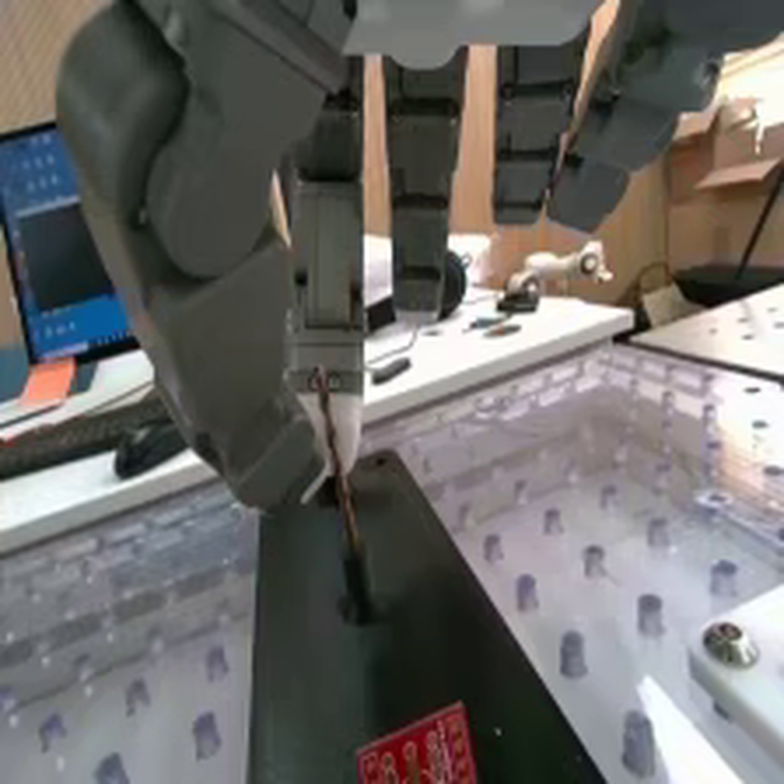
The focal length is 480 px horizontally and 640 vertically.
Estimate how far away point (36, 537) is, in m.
0.515
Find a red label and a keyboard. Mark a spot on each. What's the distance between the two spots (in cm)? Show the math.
Red label: at (435, 750), depth ≈ 8.0 cm
Keyboard: at (78, 435), depth ≈ 72.6 cm
Offset across the image ≈ 49.3 cm
Depth offset = 72.6 − 8.0 = 64.6 cm
Straight-line distance = √(offset across the image² + depth offset²) = √(49.3² + 64.6²) = 81.3 cm
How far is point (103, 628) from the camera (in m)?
0.186
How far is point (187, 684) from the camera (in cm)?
14.9
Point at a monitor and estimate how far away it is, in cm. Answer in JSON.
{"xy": [68, 299], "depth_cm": 85.5}
